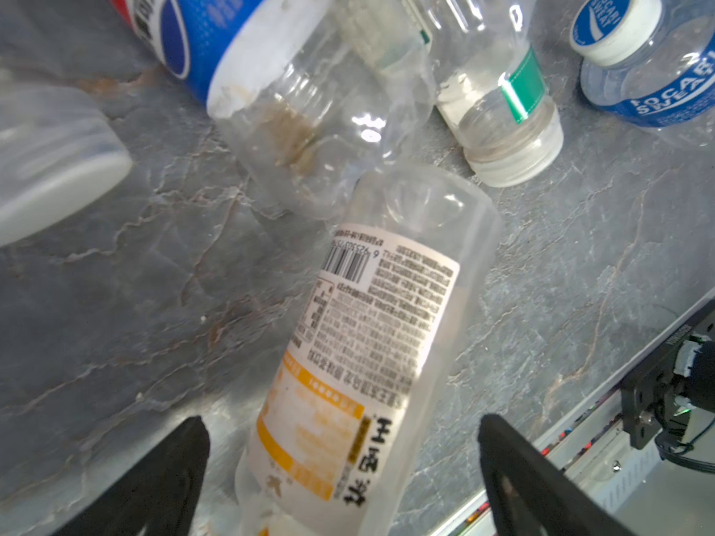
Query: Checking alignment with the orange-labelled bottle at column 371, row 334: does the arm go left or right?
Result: right
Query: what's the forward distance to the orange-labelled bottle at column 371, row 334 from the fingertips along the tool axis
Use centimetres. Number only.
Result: 1.1
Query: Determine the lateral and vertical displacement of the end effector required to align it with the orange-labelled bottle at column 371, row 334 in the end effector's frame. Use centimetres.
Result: right by 1.1 and up by 2.9
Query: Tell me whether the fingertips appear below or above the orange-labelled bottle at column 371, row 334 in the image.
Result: below
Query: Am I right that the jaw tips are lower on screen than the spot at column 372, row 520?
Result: no
